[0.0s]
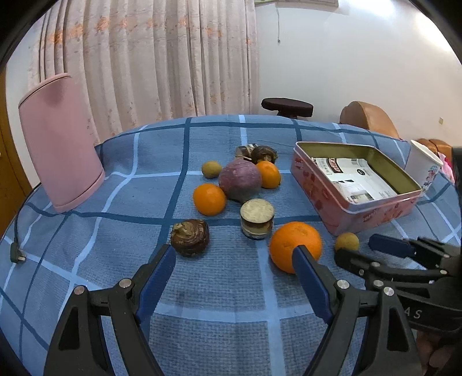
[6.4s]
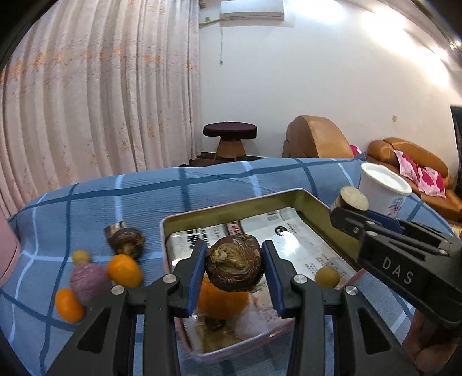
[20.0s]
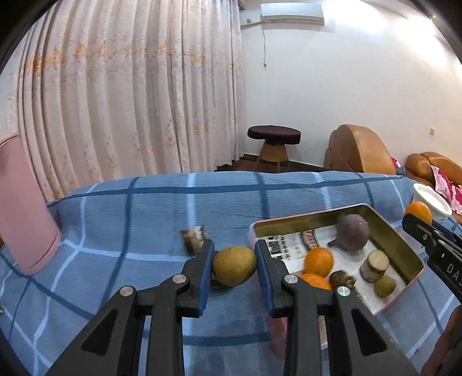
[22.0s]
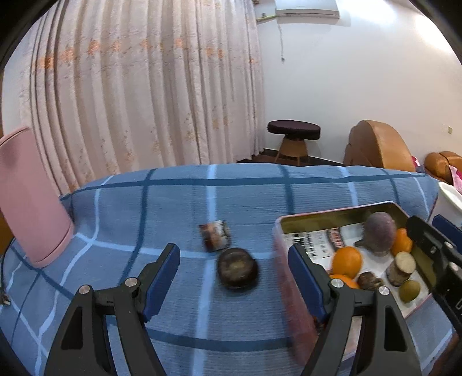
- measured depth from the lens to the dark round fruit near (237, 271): 15.4 cm
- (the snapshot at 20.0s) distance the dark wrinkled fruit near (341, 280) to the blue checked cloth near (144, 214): 26.6 cm
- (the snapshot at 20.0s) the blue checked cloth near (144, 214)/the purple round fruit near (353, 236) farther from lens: the blue checked cloth
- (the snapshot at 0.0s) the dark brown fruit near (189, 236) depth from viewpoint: 15.6 cm
